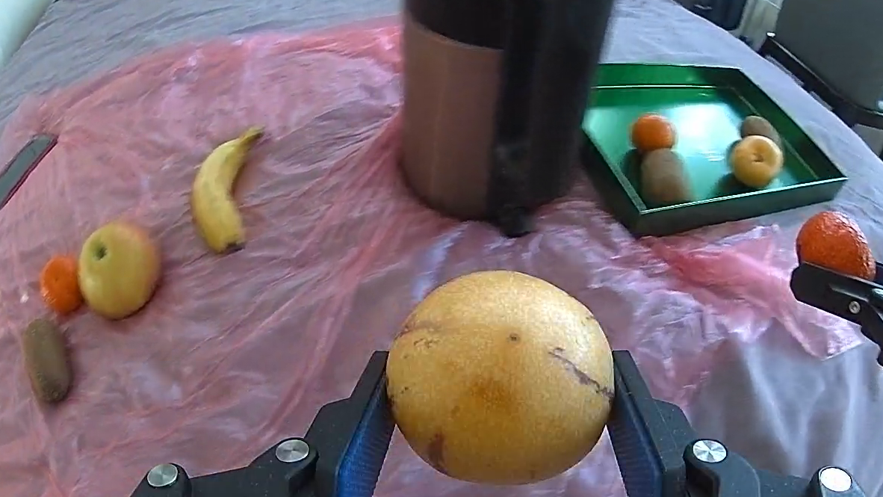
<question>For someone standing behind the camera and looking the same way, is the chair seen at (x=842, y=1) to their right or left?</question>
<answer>right</answer>
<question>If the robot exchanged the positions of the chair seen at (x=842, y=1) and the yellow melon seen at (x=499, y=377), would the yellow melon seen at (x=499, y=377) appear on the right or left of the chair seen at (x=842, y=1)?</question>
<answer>right</answer>
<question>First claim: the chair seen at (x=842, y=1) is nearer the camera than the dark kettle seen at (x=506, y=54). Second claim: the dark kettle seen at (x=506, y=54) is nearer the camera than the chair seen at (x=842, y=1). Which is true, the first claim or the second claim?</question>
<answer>the second claim</answer>
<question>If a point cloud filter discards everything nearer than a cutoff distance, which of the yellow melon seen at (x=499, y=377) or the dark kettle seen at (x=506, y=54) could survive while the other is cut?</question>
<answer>the dark kettle</answer>
